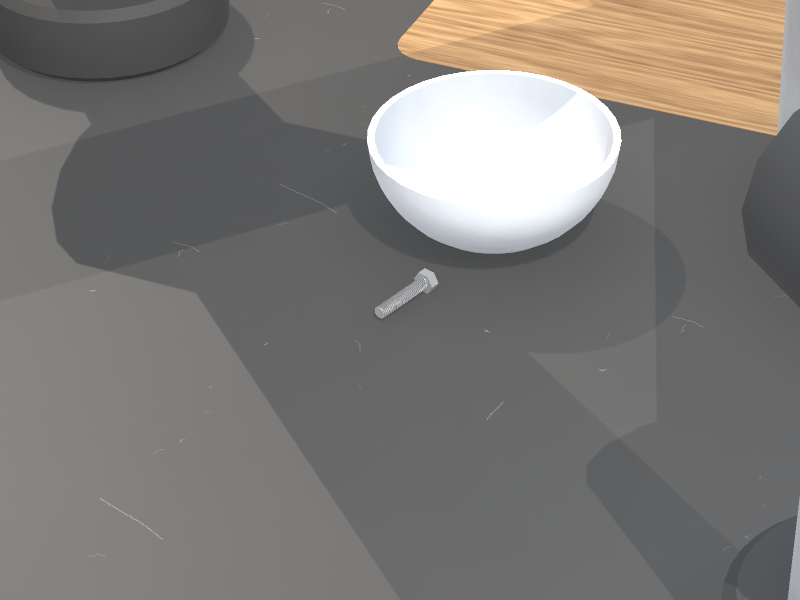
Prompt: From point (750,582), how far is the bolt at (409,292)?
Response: 21.6 centimeters

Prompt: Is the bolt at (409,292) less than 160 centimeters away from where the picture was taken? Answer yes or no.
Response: yes

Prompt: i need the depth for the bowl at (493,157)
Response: 90.1 centimeters

